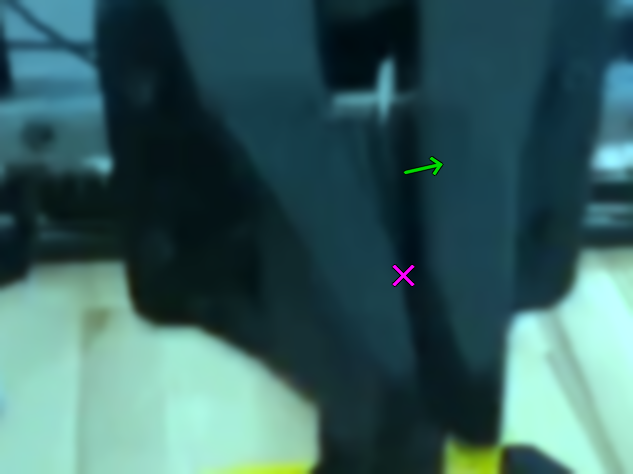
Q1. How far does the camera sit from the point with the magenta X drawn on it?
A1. I'd estimate 101 mm.

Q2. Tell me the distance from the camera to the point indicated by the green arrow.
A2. Roughly 106 mm.

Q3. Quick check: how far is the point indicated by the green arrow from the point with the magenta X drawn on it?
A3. About 14 mm.

